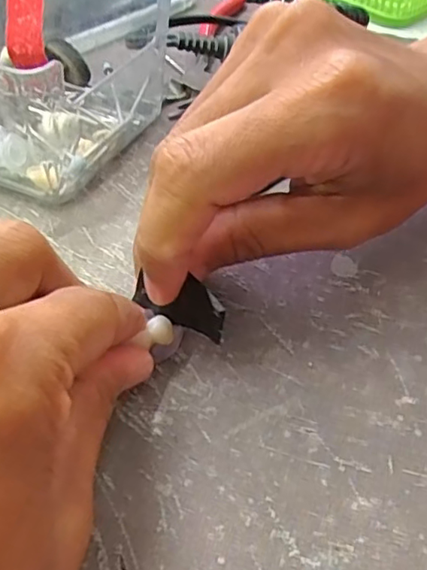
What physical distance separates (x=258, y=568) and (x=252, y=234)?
0.088 metres

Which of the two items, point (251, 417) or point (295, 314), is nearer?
point (251, 417)

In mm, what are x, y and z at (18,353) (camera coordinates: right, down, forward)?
(-33, 11, 104)

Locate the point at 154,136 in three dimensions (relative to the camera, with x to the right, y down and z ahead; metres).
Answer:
(-0.027, -0.069, 0.271)

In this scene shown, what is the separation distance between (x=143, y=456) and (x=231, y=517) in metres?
0.030

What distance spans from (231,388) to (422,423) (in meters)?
0.059

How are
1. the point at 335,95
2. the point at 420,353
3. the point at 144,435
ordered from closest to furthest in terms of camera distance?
the point at 335,95 < the point at 144,435 < the point at 420,353

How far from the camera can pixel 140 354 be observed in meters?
0.171

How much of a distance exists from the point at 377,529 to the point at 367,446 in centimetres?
2.3

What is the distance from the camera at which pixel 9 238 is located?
135 millimetres

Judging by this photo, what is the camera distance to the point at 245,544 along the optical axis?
0.152 meters

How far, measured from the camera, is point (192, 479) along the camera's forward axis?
0.536ft

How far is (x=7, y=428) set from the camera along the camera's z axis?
0.322 ft

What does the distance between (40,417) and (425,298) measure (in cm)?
14.9

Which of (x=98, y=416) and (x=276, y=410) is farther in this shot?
(x=276, y=410)

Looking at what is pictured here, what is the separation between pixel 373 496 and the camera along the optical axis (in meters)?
0.160

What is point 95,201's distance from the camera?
0.781 ft

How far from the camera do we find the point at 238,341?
19.3 centimetres

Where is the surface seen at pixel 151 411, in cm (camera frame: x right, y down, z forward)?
(-1.8, 3.7, 17.6)

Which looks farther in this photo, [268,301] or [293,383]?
[268,301]

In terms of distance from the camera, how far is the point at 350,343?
194 millimetres

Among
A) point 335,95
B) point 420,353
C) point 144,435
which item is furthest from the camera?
point 420,353
